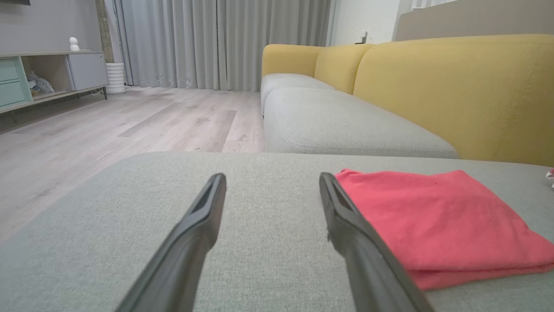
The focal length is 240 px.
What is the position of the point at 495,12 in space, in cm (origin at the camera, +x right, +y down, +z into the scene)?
(91.7, -60.5, 96.3)

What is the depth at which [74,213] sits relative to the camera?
28.1cm

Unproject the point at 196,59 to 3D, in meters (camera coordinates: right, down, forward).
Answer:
(-1.191, -1.427, 3.463)

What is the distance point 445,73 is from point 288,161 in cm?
76.6

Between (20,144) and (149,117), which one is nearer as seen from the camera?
(20,144)

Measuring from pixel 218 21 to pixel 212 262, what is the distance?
3751 millimetres

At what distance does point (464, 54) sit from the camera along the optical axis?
78.1cm

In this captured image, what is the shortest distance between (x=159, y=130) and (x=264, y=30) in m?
2.427

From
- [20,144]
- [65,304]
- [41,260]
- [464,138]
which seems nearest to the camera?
[65,304]

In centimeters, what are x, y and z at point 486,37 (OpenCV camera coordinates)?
(68.5, -38.7, 75.6)

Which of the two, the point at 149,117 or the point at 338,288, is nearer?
the point at 338,288

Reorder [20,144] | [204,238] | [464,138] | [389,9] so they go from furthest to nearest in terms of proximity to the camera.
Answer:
[389,9]
[20,144]
[464,138]
[204,238]

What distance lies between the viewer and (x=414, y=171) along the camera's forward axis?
0.418 meters

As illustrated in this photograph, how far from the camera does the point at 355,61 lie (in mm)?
1653

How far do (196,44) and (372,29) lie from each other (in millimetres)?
2450

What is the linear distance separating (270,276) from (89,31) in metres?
3.589

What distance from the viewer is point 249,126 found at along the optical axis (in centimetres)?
192.6

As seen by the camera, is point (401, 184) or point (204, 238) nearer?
point (204, 238)

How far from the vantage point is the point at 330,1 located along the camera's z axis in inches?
130.67

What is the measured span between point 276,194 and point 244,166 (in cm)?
10.7

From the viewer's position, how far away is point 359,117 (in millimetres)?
835

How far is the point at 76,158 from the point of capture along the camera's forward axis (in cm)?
120.7

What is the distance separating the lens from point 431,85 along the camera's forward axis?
904mm
